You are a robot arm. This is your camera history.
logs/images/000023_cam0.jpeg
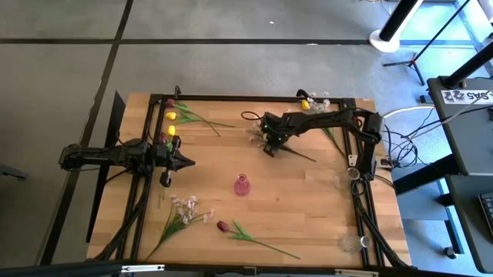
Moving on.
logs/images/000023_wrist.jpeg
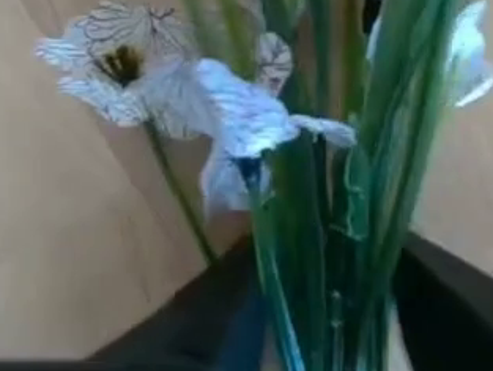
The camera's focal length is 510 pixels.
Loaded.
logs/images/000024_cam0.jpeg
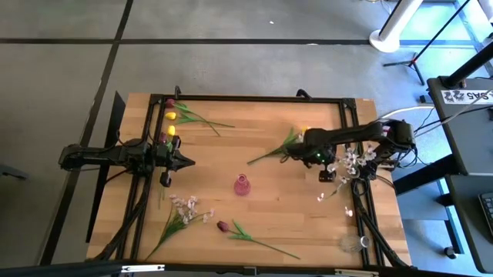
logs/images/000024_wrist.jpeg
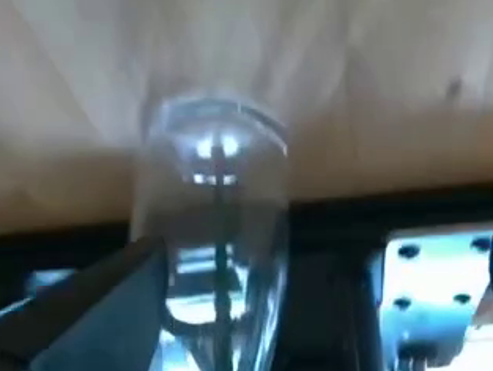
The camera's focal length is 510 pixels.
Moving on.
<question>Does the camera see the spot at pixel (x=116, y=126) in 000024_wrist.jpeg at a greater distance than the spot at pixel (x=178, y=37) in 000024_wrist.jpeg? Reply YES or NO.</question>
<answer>YES</answer>
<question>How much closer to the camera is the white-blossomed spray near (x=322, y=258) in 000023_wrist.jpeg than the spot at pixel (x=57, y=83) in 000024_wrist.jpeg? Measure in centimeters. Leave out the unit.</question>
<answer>9.0</answer>
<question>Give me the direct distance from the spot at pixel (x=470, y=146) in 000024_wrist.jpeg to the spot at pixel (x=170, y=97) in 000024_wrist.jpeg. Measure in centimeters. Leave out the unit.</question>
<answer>12.1</answer>
